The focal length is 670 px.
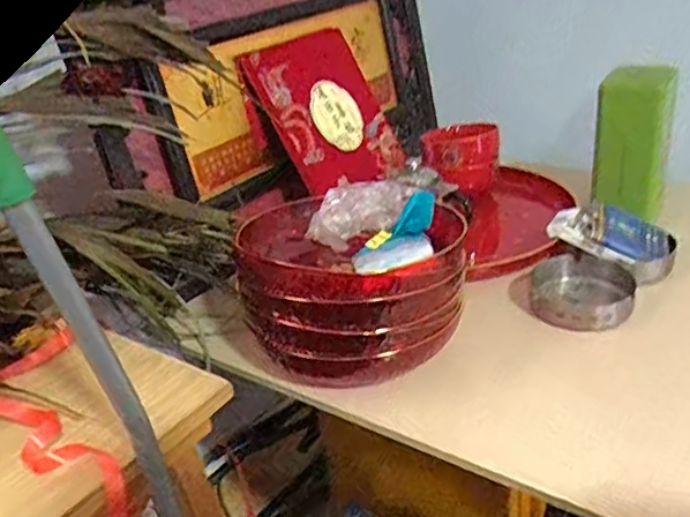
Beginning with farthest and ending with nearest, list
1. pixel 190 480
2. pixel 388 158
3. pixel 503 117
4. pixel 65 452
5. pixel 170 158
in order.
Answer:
pixel 503 117, pixel 388 158, pixel 170 158, pixel 190 480, pixel 65 452

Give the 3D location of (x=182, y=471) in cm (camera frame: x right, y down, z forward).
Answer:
(-12.2, 16.1, 50.8)

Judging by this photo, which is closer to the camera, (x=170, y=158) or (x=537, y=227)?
(x=170, y=158)

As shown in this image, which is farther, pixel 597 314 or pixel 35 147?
pixel 35 147

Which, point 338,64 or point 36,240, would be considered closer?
point 36,240

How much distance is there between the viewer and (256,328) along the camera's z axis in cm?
58.1

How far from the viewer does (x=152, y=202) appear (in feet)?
1.99

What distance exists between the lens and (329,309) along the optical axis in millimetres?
536

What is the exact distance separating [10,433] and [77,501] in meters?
0.09

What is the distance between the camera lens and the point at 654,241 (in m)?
0.69

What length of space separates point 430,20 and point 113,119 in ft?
4.26

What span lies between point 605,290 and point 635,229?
7.6cm

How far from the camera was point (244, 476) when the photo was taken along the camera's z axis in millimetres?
1097

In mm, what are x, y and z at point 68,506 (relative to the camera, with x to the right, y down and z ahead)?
(-175, 157, 425)

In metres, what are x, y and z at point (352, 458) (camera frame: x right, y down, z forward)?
(0.009, 0.253, 0.849)

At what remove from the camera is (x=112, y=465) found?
44.1cm

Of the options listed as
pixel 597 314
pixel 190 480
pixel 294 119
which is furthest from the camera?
pixel 294 119

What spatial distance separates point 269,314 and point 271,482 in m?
0.64

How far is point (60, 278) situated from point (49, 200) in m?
0.49

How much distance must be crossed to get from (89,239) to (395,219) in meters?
0.28

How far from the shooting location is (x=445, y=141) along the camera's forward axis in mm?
886

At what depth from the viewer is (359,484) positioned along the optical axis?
0.85m

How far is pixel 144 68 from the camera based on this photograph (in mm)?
693
